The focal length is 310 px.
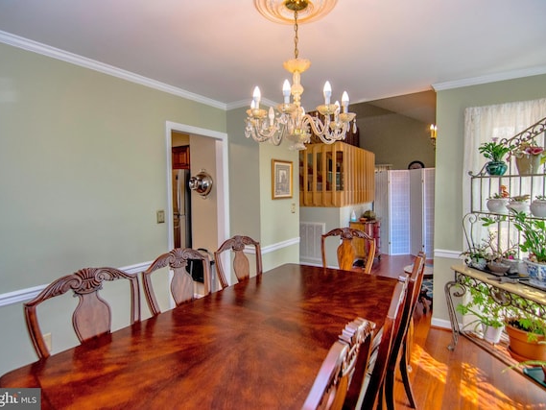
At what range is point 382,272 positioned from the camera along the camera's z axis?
17.4 feet

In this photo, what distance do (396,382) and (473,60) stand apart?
2.53m

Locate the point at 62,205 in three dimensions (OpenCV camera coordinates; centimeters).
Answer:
(-151, 0, 227)

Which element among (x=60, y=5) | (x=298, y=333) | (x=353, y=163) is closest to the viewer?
(x=298, y=333)

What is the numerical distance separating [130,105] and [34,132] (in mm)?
778

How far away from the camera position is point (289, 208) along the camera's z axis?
4.01 metres

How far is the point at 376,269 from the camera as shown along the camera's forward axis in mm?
5491

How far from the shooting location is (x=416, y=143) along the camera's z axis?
25.1ft

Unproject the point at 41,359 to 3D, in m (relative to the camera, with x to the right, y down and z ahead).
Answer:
(-0.89, 0.60, 1.22)

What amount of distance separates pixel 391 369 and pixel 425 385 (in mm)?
732

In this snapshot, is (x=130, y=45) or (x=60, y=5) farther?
(x=130, y=45)

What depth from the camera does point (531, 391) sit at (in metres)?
2.07

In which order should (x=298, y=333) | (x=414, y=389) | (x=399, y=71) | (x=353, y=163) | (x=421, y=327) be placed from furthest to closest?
(x=353, y=163) → (x=421, y=327) → (x=399, y=71) → (x=414, y=389) → (x=298, y=333)

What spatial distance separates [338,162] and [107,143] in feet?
12.7

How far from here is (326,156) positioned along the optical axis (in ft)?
17.6

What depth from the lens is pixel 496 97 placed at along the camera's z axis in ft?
8.96

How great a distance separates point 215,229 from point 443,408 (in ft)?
9.52

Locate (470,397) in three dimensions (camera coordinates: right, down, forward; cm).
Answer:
(131, 127, 202)

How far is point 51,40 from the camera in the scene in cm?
207

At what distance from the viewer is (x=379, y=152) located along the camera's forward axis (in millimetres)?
8168

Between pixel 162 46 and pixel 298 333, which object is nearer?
pixel 298 333

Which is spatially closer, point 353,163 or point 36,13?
point 36,13

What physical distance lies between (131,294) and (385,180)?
6.26 m
